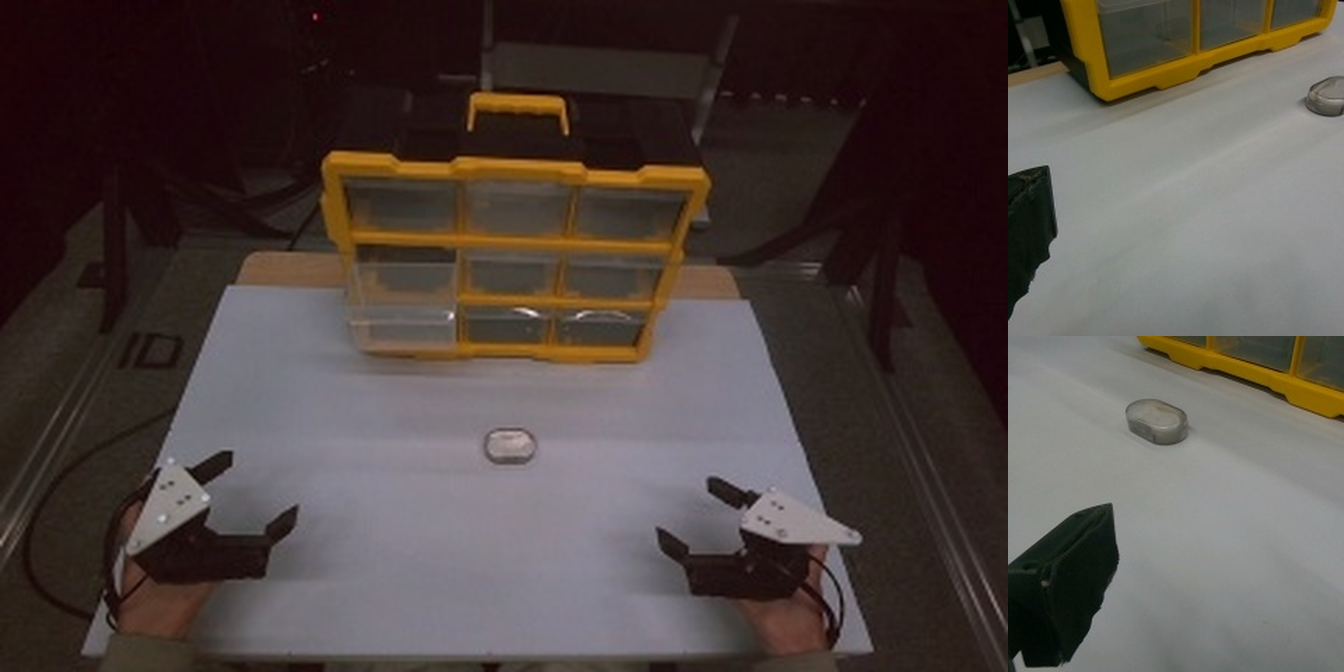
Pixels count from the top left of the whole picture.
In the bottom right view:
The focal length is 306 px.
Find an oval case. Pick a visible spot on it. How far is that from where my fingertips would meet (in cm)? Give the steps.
Where the fingertips would meet: pixel (1237, 521), depth ≈ 11.2 cm
Oval case: pixel (1157, 420), depth ≈ 27.3 cm
Ahead = object depth − fingertip depth = 27.3 − 11.2 = 16.1 cm
Right of the fingertips ≈ -5.9 cm
Down from the fingertips ≈ -8.1 cm
Distance = √(ahead² + right² + down²) = √(16.1² + (-5.9)² + (-8.1)²) = 19.0 cm
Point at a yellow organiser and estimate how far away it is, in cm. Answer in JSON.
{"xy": [1330, 371], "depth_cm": 30.5}
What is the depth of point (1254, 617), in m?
0.162
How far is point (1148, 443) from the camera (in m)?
0.279
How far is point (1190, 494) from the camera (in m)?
0.231
